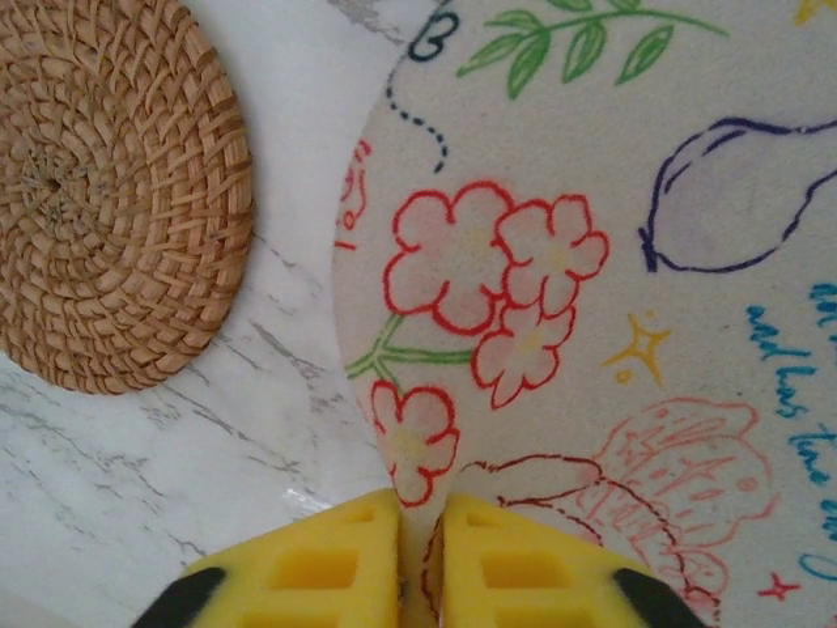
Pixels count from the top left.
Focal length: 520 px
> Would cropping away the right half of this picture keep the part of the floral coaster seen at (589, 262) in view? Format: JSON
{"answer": "no"}
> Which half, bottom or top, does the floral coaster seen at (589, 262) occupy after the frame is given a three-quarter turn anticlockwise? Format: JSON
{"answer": "bottom"}
